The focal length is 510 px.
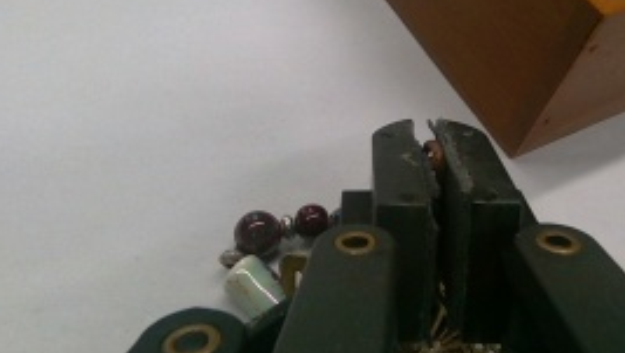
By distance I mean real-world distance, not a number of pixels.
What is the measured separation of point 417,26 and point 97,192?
9.9 cm

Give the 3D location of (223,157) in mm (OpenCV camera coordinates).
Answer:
(-22, -5, 130)

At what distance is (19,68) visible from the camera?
0.470 ft

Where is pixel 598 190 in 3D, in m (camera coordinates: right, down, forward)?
(0.076, 0.004, 0.127)

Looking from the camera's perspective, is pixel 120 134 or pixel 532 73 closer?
pixel 532 73

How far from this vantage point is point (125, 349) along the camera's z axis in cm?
10.6

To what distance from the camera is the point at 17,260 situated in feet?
0.378

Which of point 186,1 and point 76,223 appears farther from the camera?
point 186,1

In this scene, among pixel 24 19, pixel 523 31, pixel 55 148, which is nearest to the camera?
pixel 523 31

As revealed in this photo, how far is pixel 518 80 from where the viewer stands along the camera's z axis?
0.383ft

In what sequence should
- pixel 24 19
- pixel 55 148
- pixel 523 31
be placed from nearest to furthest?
1. pixel 523 31
2. pixel 55 148
3. pixel 24 19

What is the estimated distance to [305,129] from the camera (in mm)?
135

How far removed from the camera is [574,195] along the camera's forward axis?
12.6cm

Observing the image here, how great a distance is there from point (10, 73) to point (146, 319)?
81 mm

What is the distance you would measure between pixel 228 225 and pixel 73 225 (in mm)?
34

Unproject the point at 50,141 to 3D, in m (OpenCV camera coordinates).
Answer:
(-0.064, -0.009, 0.131)

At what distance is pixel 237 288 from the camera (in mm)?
94

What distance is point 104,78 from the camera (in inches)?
5.61

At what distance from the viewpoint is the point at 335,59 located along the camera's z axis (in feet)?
0.487

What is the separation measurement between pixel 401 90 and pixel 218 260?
69 millimetres

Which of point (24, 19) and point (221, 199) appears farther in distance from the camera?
point (24, 19)

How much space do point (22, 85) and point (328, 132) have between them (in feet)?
0.267
